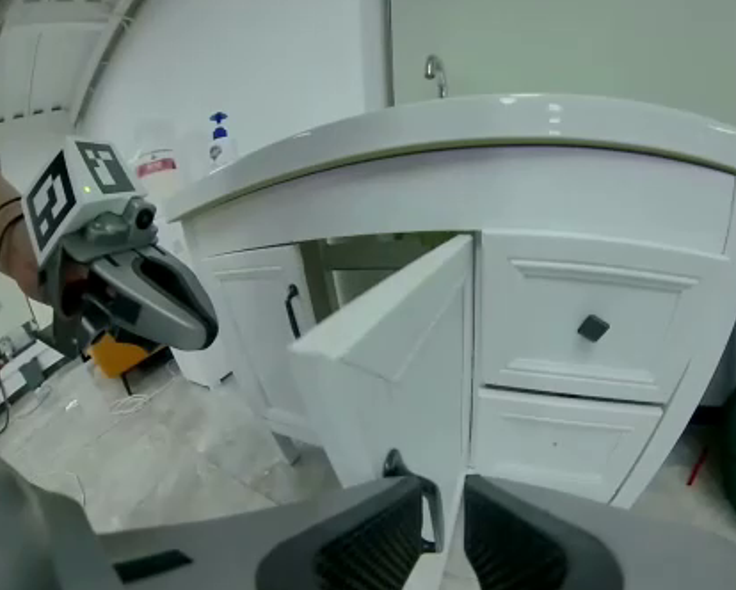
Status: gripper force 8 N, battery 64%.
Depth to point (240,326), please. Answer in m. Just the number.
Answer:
0.607
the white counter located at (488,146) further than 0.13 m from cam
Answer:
yes
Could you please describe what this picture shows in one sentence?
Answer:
A gripper is by the handle of an open door on a white vanity cabinet, while a hand at the left holds another grey gripper with black-and-white square markers on it.
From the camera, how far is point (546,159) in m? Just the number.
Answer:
0.232
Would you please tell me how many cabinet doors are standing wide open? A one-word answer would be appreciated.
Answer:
One
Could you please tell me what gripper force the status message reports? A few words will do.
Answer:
The gripper force is 8 N.
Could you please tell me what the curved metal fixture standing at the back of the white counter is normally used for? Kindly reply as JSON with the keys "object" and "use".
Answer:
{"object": "faucet", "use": "dispensing water for washing"}
